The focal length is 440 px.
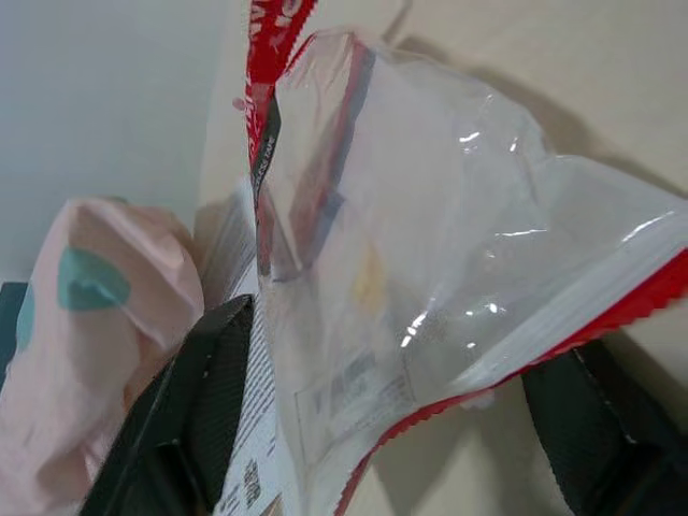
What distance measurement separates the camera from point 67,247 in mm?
263

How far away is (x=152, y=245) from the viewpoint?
28.5 centimetres

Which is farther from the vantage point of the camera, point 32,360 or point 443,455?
point 32,360

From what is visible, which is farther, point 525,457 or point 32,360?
point 32,360

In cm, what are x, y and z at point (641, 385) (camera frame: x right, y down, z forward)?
(5.0, 2.2, 7.3)

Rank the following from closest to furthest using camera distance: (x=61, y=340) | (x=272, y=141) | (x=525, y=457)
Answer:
(x=525, y=457)
(x=272, y=141)
(x=61, y=340)

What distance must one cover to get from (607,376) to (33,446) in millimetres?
313

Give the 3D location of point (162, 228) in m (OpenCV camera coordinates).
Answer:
(-0.124, -0.017, 0.297)

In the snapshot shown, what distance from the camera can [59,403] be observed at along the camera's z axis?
10.13 inches

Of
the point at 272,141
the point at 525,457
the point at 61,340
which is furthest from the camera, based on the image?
the point at 61,340

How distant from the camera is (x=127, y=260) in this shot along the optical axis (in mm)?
282

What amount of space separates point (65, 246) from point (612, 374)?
288mm

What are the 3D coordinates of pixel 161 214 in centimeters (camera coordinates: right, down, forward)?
(-13.0, -2.8, 31.0)

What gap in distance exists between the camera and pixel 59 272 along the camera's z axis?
0.263 m

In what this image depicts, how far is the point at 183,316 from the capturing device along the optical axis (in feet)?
0.967

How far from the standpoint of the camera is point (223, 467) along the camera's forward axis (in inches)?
3.78

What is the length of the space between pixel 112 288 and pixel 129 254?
0.087ft

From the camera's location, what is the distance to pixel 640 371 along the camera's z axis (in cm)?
8.0

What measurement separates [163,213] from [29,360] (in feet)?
0.407

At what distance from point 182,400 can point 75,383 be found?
0.237m

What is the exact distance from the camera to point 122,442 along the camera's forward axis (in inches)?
3.01

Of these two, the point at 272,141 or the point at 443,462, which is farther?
the point at 272,141
